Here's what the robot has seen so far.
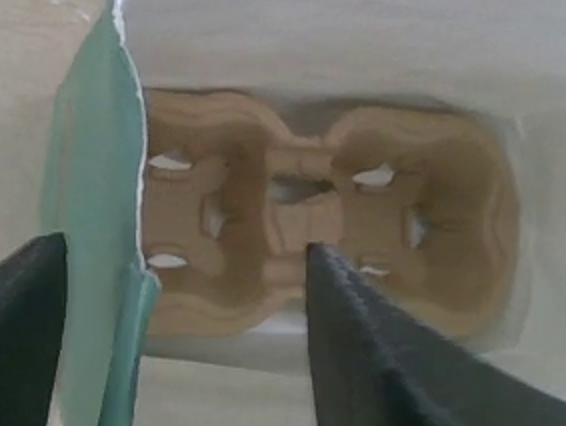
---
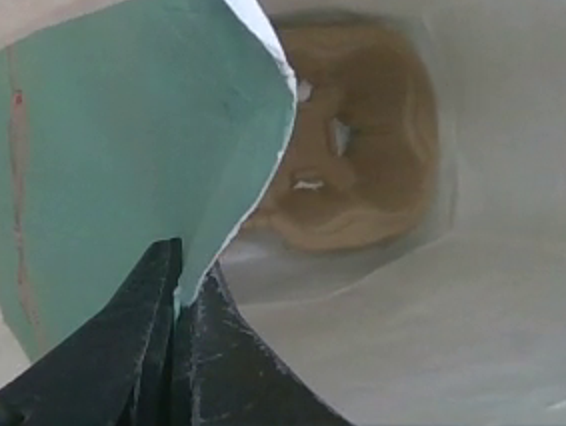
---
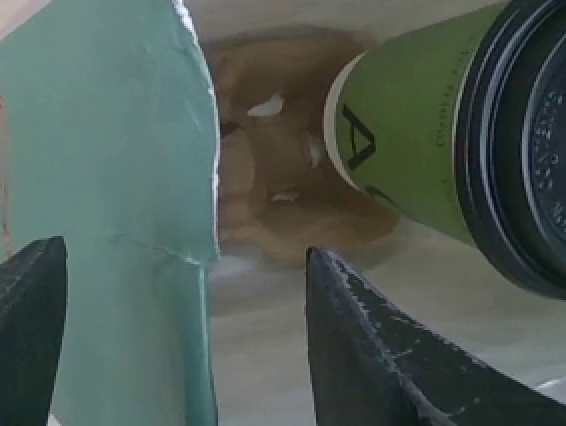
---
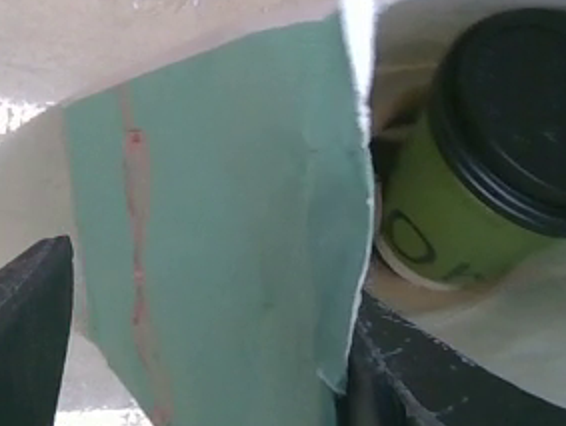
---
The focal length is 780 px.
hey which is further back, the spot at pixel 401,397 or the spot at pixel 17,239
the spot at pixel 17,239
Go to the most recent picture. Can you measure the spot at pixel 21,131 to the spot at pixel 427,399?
285 millimeters
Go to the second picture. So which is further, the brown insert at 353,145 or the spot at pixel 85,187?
the brown insert at 353,145
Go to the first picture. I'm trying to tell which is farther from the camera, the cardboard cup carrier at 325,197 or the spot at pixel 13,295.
the cardboard cup carrier at 325,197
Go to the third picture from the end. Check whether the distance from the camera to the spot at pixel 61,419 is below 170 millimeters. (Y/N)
Y
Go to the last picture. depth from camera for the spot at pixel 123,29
351 millimeters
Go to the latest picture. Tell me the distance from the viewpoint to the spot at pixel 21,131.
330 millimeters
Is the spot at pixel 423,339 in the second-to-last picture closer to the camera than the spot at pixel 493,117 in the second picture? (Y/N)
Y
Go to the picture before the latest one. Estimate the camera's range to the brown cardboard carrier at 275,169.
373 millimeters
